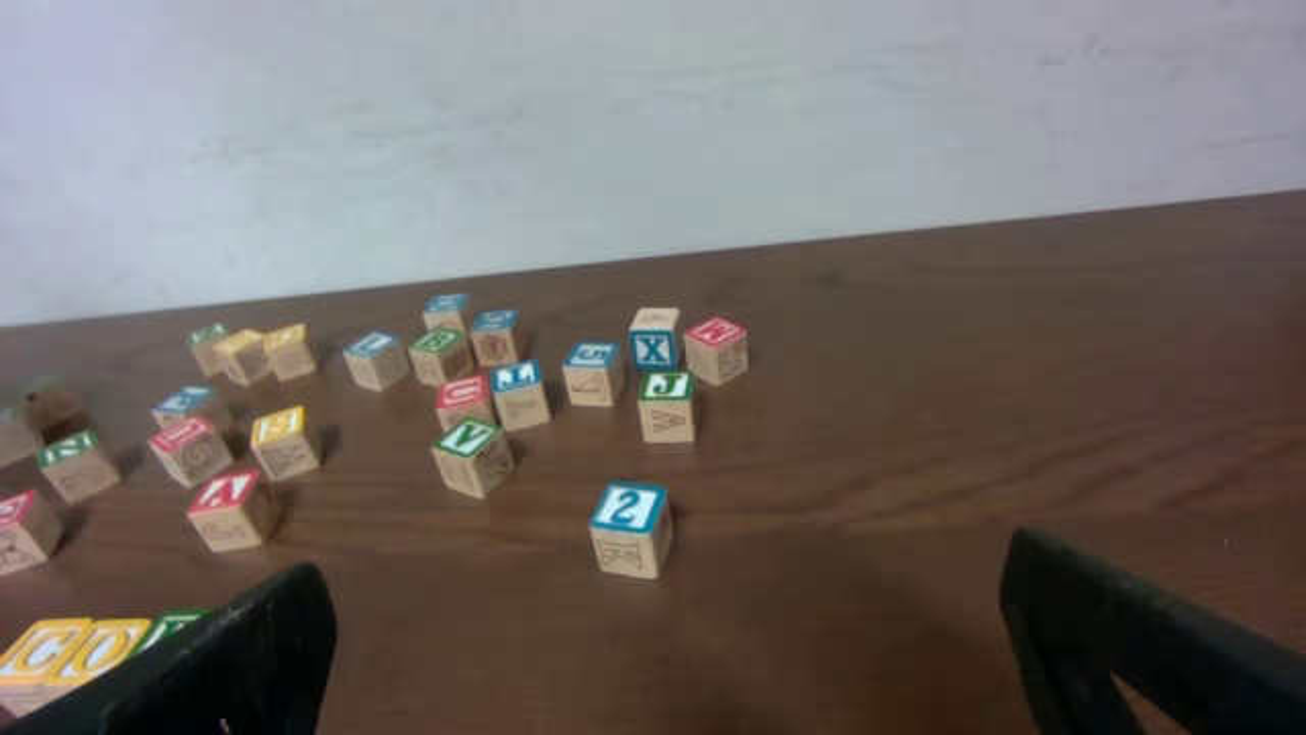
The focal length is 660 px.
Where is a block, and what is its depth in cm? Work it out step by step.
Pixel: (633, 531)
Endpoints: (623, 575), (639, 484)
Size in pixels = sqrt((639 - 623)^2 + (575 - 484)^2) = 92 px
True size ≈ 4.2 cm
Distance from the camera = focal length * true size / size in pixels = 660 * 4.2 / 92 = 30.1 cm
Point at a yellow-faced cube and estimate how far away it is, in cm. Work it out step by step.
Pixel: (282, 439)
Endpoints: (275, 413), (295, 475)
Size in pixels = sqrt((295 - 275)^2 + (475 - 413)^2) = 65 px
True size ≈ 4.0 cm
Distance from the camera = focal length * true size / size in pixels = 660 * 4.0 / 65 = 40.6 cm
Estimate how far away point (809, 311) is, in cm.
49.6
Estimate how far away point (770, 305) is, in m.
0.510
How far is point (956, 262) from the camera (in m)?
0.532
